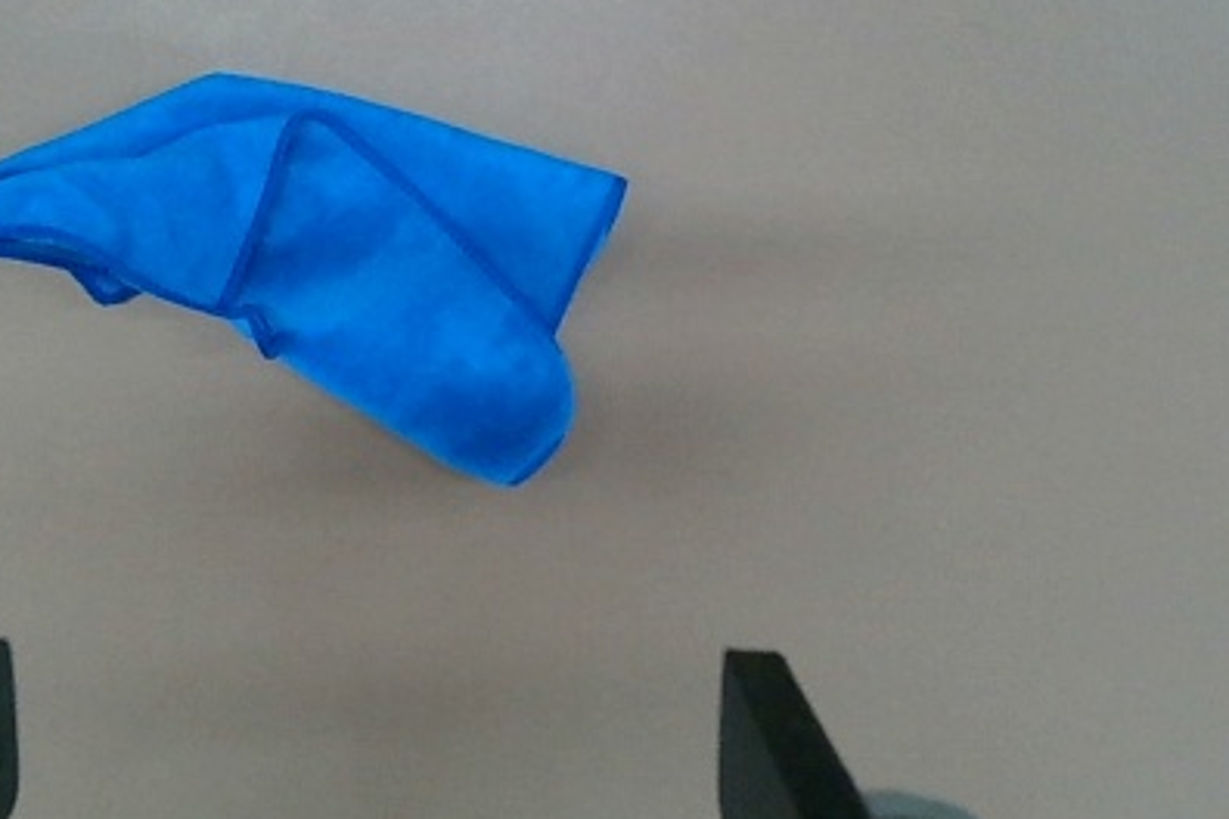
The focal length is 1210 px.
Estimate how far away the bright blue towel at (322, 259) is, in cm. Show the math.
Actual size ≈ 24.6 cm
Opposite edges: (1, 164), (557, 329)
Size in pixels = √((557 − 1)² + (329 − 164)²) = 580 px
Distance from the camera = focal length × actual size / size in pixels = 1210 × 24.6 / 580 = 51.3 cm
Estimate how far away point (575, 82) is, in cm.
52.5
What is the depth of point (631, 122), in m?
0.53
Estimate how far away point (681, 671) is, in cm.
56.7
